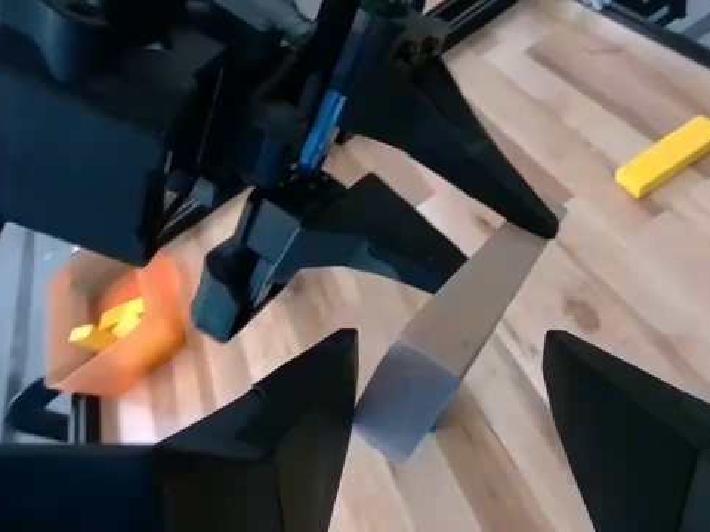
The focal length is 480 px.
How far ahead, along the approach direction, is the yellow bar at (697, 138) from the gripper fingers, in centimetres? Use a full sentence. Answer: Only counting the approach direction, the yellow bar at (697, 138) is forward of the fingertip plane by 33 centimeters.
In the end effector frame, what up/down move lines me up with the yellow bar at (697, 138), in centimetres? Use a full sentence. Answer: In the end effector frame, the vertical misalignment between the approach axis and the yellow bar at (697, 138) is 2 centimeters up.
Need to know: does aligning with the yellow bar at (697, 138) require a leftward move of the jaws? Answer: No.
